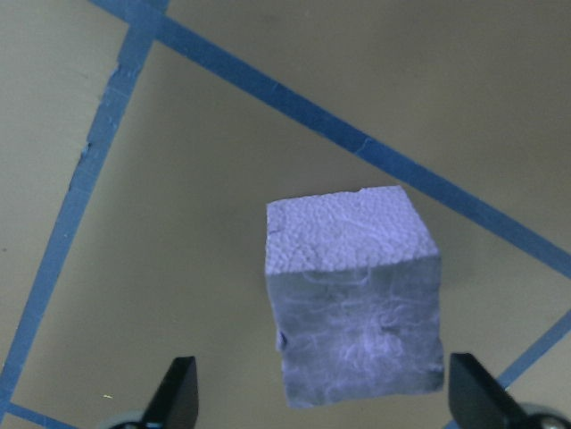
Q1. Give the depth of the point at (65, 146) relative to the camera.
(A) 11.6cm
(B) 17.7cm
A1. B

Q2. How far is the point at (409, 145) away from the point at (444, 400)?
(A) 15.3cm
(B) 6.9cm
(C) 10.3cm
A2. A

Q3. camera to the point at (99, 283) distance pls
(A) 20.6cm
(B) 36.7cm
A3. A

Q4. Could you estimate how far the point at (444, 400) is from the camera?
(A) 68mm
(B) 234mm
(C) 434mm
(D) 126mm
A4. B

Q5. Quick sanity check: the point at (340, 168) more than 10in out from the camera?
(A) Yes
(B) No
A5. B

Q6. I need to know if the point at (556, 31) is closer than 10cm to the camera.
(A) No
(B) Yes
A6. A

